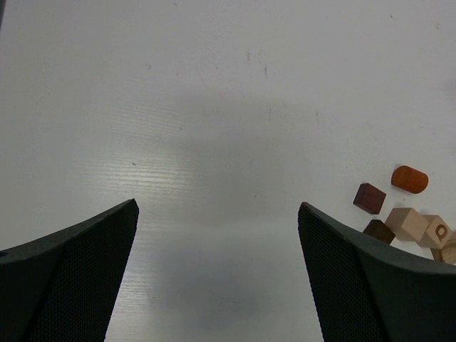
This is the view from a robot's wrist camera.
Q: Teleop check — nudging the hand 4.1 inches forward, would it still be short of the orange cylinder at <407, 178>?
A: Yes.
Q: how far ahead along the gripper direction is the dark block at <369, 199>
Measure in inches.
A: 4 inches.
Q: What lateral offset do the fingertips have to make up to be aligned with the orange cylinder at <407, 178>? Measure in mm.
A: 227 millimeters to the right.
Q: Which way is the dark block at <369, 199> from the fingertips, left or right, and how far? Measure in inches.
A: 7 inches to the right.
